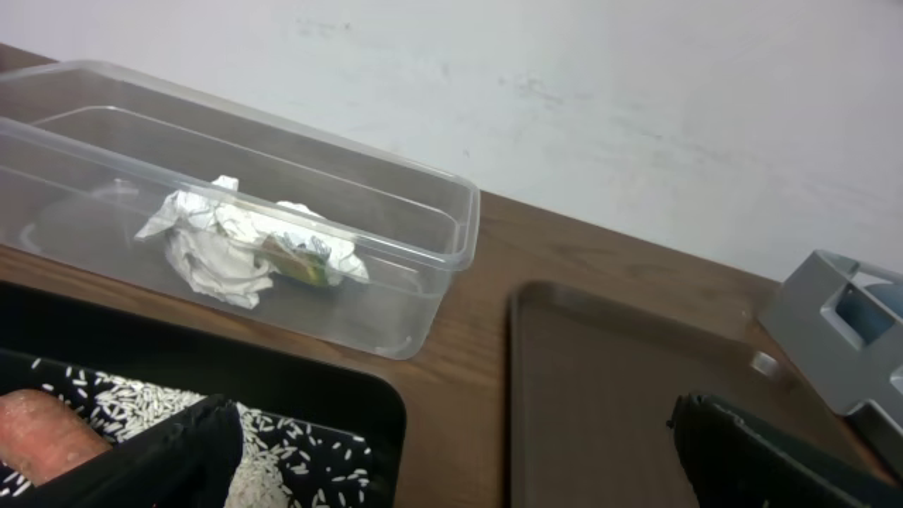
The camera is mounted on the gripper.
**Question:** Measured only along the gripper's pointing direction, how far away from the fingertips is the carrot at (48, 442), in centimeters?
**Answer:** Looks like 6.3 centimeters.

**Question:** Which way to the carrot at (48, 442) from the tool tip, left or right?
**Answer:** It's left for the carrot at (48, 442).

